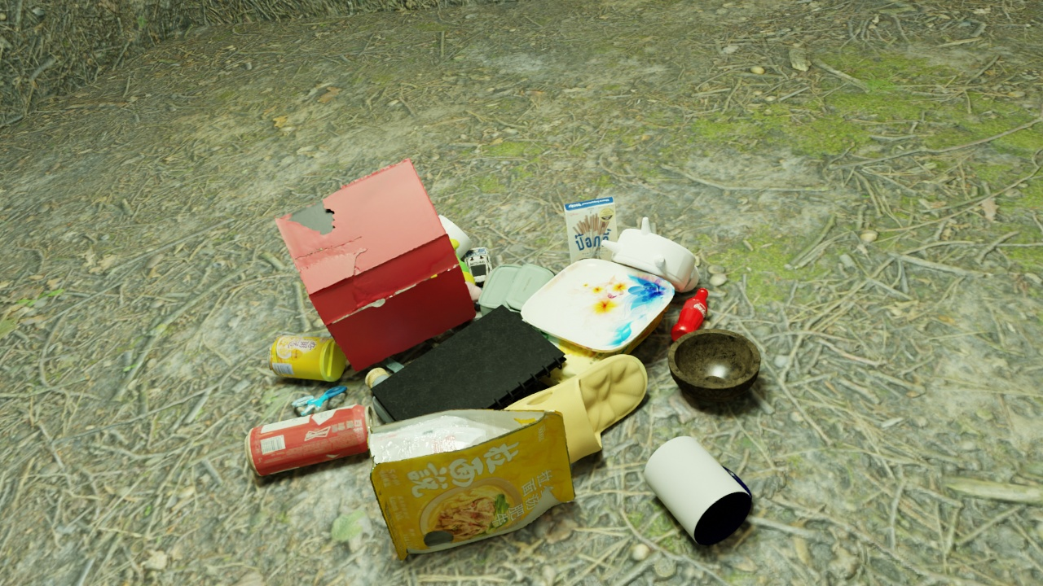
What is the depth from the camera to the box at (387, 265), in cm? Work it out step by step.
Edge pixels: (342, 186), (415, 345)
Physical span across the view ≈ 25.2 cm
Span in the image = √((415 − 342)² + (345 − 186)²) = 175 px
Focal length ≈ 750 px
Distance = focal length × physical span / span in the image = 750 × 25.2 / 175 = 108.0 cm
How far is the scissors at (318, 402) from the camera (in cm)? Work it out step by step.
Edge pixels: (292, 406), (347, 387)
Physical span across the view ≈ 8.4 cm
Span in the image = √((347 − 292)² + (406 − 387)²) = 58 px
Distance = focal length × physical span / span in the image = 750 × 8.4 / 58 = 108.6 cm
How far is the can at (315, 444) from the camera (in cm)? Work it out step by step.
Edge pixels: (248, 454), (369, 425)
Physical span across the view ≈ 17.0 cm
Span in the image = √((369 − 248)² + (454 − 425)²) = 124 px
Distance = focal length × physical span / span in the image = 750 × 17.0 / 124 = 102.8 cm
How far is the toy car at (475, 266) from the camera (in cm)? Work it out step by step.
Edge pixels: (470, 249), (487, 278)
Physical span across the view ≈ 6.0 cm
Span in the image = √((487 − 470)² + (278 − 249)²) = 34 px
Distance = focal length × physical span / span in the image = 750 × 6.0 / 34 = 132.4 cm
